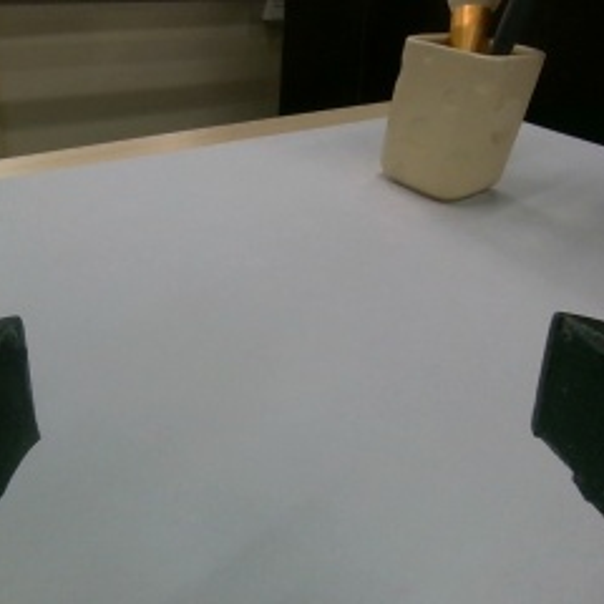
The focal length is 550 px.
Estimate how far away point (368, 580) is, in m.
0.18
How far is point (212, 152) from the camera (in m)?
0.49
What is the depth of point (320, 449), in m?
0.22
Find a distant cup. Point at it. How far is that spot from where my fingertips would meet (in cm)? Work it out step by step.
Where the fingertips would meet: at (276, 338), depth ~ 11.4 cm
Distant cup: at (456, 114), depth ~ 39.1 cm
Ahead = object depth - fingertip depth = 39.1 - 11.4 = 27.7 cm
Right of the fingertips ~ 15.3 cm
Down from the fingertips ~ -14.3 cm
Straight-line distance = sqrt(ahead**2 + right**2 + down**2) = sqrt(27.7**2 + 15.3**2 + (-14.3)**2) = 34.7 cm
